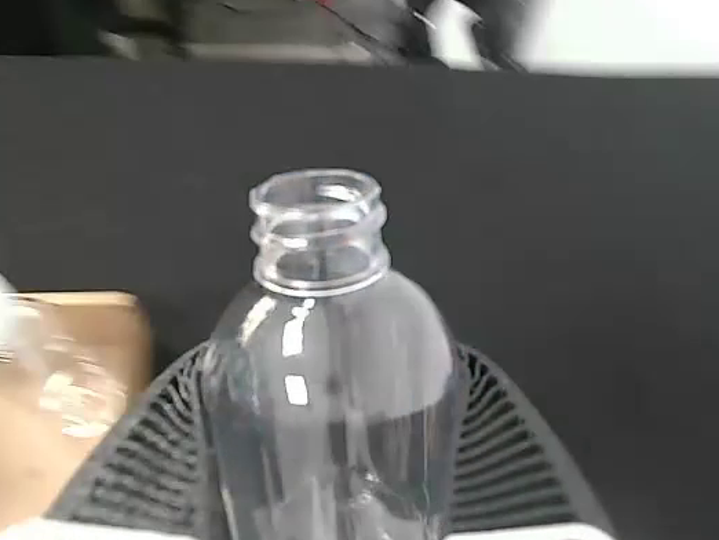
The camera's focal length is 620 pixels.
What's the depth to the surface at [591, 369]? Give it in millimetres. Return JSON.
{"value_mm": 362}

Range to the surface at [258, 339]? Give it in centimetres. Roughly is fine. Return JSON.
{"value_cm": 11}

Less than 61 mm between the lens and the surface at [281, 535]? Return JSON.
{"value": false}

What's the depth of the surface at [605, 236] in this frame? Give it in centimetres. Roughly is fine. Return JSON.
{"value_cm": 40}

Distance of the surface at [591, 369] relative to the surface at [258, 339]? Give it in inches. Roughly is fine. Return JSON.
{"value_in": 12}

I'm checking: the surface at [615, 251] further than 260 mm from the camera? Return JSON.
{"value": true}

